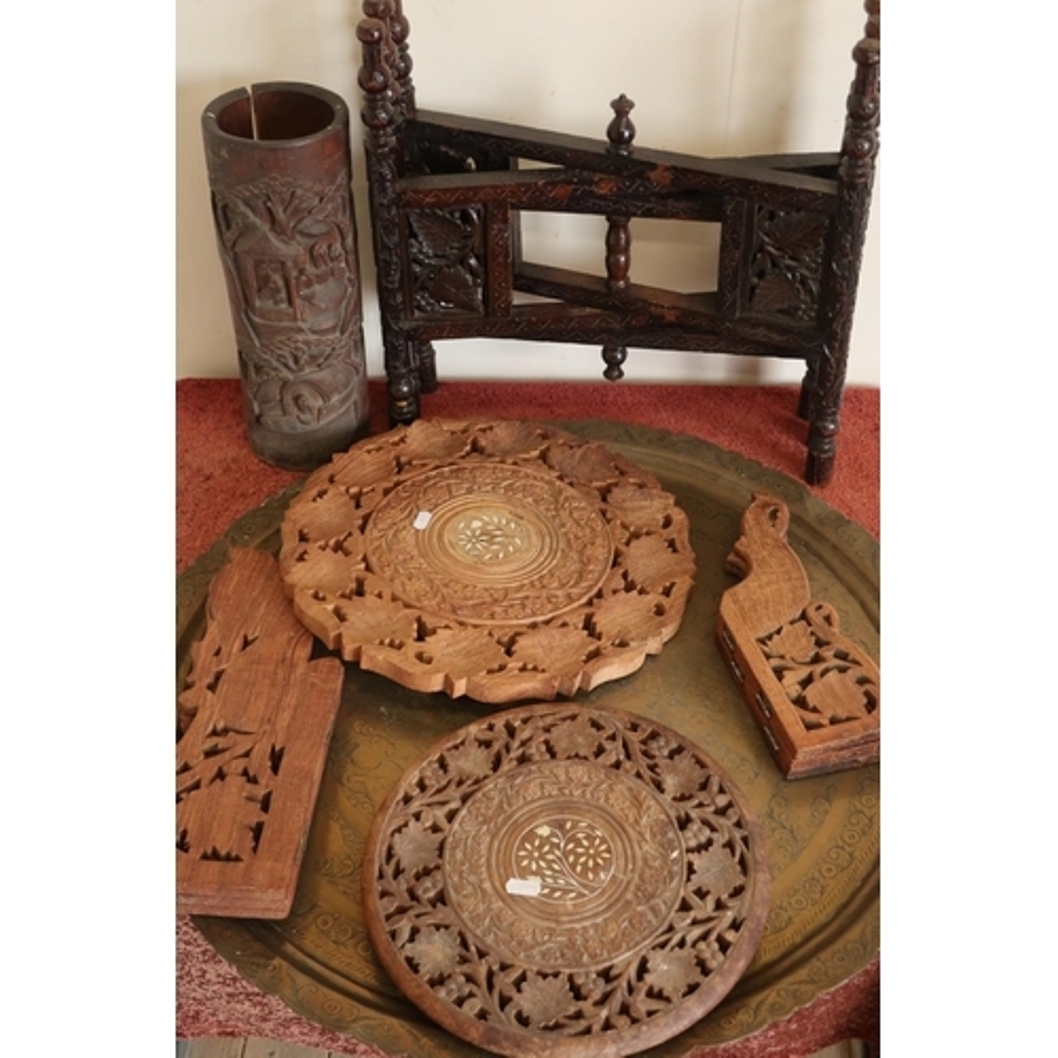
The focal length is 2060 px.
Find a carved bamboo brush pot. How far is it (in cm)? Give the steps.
Pixel: (290, 265)
Edges: (269, 83), (312, 464)
Size in the image = √((312 − 269)² + (464 − 83)²) = 383 px
Physical size ≈ 33.2 cm
Depth = focal length × physical size / size in the image = 2060 × 33.2 / 383 = 178.6 cm
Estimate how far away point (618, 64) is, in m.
1.841
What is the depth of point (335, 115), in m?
1.763
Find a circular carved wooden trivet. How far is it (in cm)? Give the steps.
Pixel: (487, 561)
Edges: (284, 544), (690, 574)
Size in the image = √((690 − 284)² + (574 − 544)²) = 407 px
Physical size ≈ 33.8 cm
Depth = focal length × physical size / size in the image = 2060 × 33.8 / 407 = 171.1 cm
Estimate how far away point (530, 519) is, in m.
1.749
